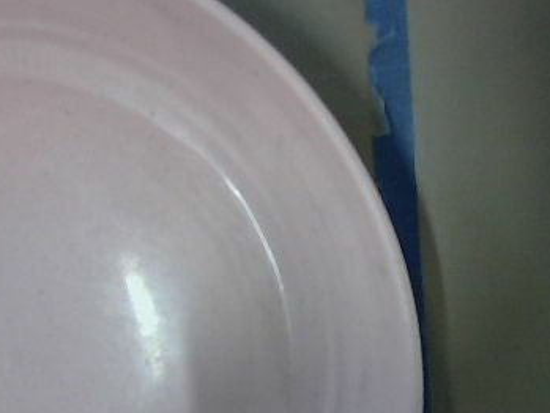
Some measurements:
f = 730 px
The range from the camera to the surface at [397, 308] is 0.16 m.
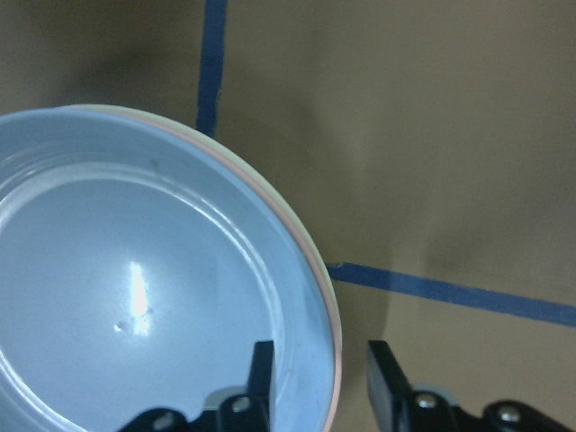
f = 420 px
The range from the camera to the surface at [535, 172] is 0.17 m.
